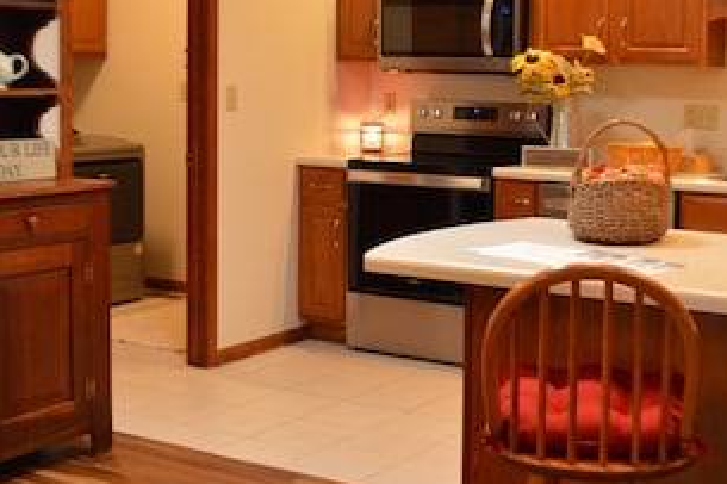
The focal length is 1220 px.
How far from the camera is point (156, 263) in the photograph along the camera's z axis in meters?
7.19

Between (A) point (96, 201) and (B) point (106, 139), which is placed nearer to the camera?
(A) point (96, 201)

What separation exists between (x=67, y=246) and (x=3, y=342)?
365 mm

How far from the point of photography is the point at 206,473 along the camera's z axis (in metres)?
3.98

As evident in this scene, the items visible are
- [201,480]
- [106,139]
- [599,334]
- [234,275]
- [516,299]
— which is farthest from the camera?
[106,139]

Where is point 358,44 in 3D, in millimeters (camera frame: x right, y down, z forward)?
(-22, -946, 5808)

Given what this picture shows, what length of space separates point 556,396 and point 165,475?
78.2 inches

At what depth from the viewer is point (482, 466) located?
9.49 feet

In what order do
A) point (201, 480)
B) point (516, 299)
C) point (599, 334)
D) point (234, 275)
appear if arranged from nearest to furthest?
point (516, 299) → point (599, 334) → point (201, 480) → point (234, 275)

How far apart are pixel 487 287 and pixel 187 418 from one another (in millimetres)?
2144

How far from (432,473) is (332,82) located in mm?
2556

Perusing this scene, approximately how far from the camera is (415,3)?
5493 millimetres

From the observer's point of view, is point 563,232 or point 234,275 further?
point 234,275

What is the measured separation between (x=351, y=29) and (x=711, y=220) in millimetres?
2088

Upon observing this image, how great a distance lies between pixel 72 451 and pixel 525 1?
2.66m

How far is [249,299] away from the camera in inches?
219

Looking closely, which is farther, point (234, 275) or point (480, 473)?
point (234, 275)

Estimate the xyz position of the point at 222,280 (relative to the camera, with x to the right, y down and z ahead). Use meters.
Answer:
(-0.61, 0.17, 5.41)

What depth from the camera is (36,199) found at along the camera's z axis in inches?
151

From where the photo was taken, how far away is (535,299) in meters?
2.69

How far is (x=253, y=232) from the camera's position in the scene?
18.2 feet

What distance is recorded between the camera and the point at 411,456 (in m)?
4.13

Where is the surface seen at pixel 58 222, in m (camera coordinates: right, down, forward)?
(-0.96, -0.06, 3.92)
